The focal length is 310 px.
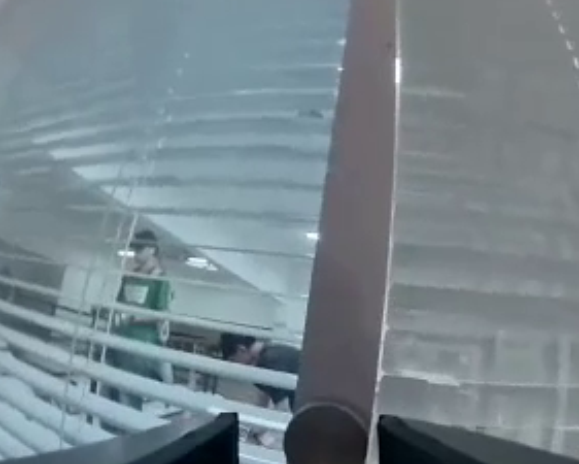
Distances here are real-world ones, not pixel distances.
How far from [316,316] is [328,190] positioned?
0.189 feet

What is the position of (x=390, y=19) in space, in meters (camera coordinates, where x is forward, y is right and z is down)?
(0.183, 0.066, -0.143)

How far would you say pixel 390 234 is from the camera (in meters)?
0.130

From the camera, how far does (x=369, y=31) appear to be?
18.0cm

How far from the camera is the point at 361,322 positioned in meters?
0.118

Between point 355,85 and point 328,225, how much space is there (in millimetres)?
85

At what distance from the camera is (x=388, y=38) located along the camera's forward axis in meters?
0.176

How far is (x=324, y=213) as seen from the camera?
5.49 inches

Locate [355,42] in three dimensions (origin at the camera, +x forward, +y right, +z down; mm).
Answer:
(178, 40, -118)

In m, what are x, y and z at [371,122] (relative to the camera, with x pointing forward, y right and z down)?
(0.152, 0.041, -0.056)

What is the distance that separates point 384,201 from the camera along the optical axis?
0.444ft

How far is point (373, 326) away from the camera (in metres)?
0.117

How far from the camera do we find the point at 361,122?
153 millimetres

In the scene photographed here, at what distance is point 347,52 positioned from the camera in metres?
0.176
